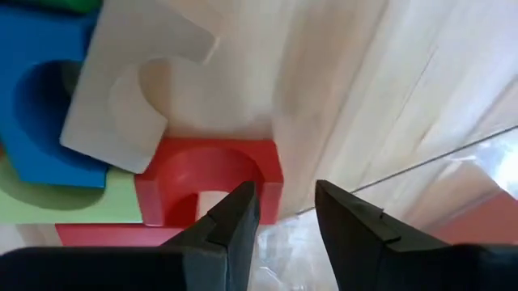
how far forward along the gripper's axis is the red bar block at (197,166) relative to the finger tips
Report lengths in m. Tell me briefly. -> Estimated 0.021 meters.
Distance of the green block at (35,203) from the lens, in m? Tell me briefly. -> Looks like 0.104 meters.
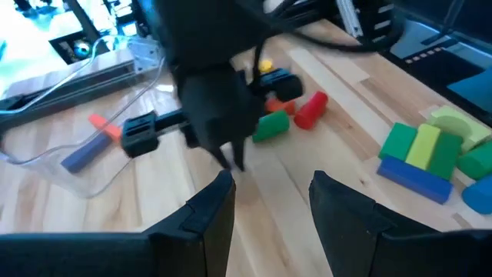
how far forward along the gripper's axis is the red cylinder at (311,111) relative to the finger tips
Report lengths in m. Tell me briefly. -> Estimated 0.265 meters.
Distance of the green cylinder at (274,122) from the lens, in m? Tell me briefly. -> Looks like 0.364 meters.
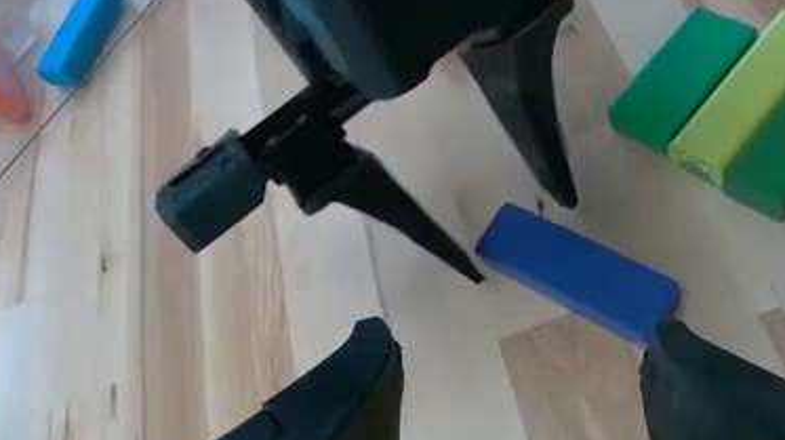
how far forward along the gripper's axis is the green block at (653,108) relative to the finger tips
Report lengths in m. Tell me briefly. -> Estimated 0.176 meters.
